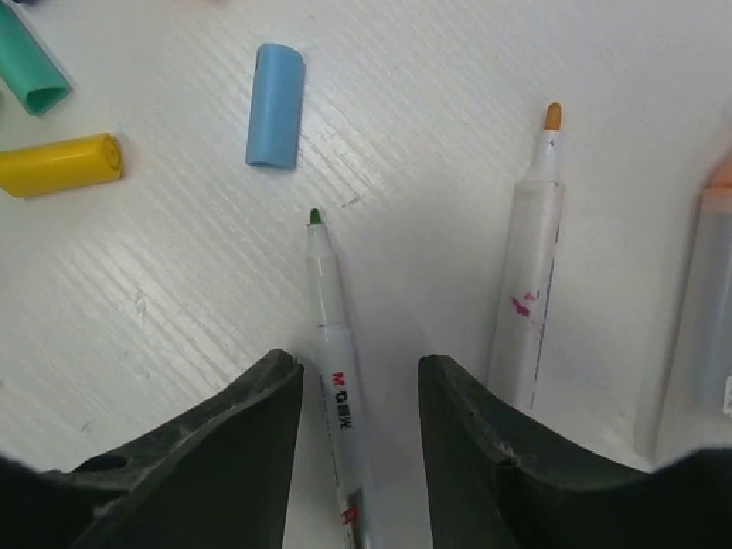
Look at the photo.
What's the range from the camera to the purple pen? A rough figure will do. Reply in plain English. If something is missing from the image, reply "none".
none

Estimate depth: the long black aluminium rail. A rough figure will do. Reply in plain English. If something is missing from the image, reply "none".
none

Can you tell how far the orange-tipped white pen is from the camera? A rough figure will do. Reply in plain English. If something is missing from the image, reply "none".
In camera coordinates, the orange-tipped white pen has a depth of 6 inches.

How far away from the viewer does the uncapped green-tipped white pen sit? A rough figure will do. Reply in plain English. If something is missing from the image, reply "none".
The distance between the lens and the uncapped green-tipped white pen is 6 inches.

